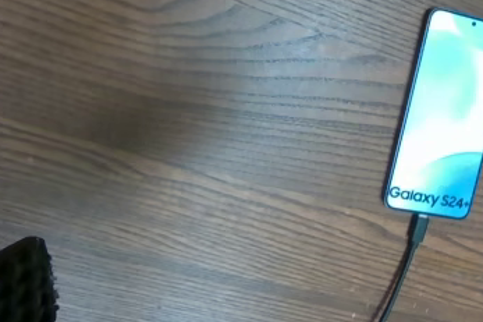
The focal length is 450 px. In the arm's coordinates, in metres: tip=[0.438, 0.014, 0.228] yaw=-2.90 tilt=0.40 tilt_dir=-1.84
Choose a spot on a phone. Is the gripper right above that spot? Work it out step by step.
Phone: pixel (454, 95)
Where the gripper would land: (202, 116)
Gap right in the image ≈ 0.189 m
Gap up in the image ≈ 0.014 m
Image right, in the arm's axes = (cos(yaw), sin(yaw)) = (cos(-2.90), sin(-2.90)) = (-0.971, -0.239)
Image up, in the arm's axes = (-sin(yaw), cos(yaw)) = (0.239, -0.971)
Move = gap right × image right + gap up × image up = 0.189 × (-0.971, -0.239) + 0.014 × (0.239, -0.971) = (-0.180, -0.059) m
Target = tip + move = (0.438, 0.014) + (-0.180, -0.059) = (0.258, -0.045) m
Distance to move = √((-0.180)² + (-0.059)²) = 0.189 m
Lined up (within 0.02 m)? 0.189 ≥ 0.02, so no
